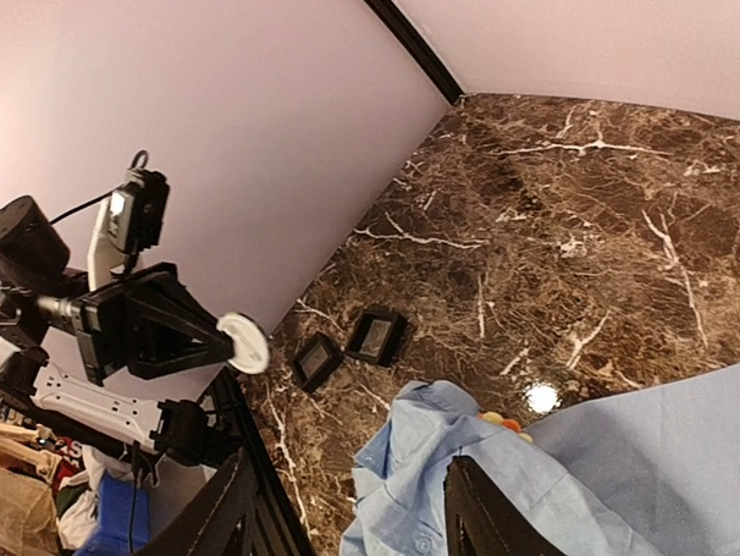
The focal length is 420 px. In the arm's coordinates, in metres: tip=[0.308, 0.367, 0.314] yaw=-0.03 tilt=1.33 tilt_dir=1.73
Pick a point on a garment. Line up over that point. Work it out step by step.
Garment: at (432, 427)
Where the gripper would land: (556, 534)
Gap right in the picture ≈ -0.058 m
Gap up in the picture ≈ 0.086 m
Picture right, in the arm's axes = (cos(yaw), sin(yaw)) = (cos(-0.03), sin(-0.03)) = (1.000, -0.030)
Picture up, in the arm's axes = (-sin(yaw), cos(yaw)) = (0.030, 1.000)
Move = gap right · picture right + gap up · picture up = -0.058 · (1.000, -0.030) + 0.086 · (0.030, 1.000) = (-0.055, 0.088) m
Target = tip + move = (0.308, 0.367) + (-0.055, 0.088) = (0.253, 0.455) m
Distance to move = √((-0.055)² + 0.088²) = 0.104 m
Lined up to begin with (within 0.02 m)? 0.104 ≥ 0.02, so no
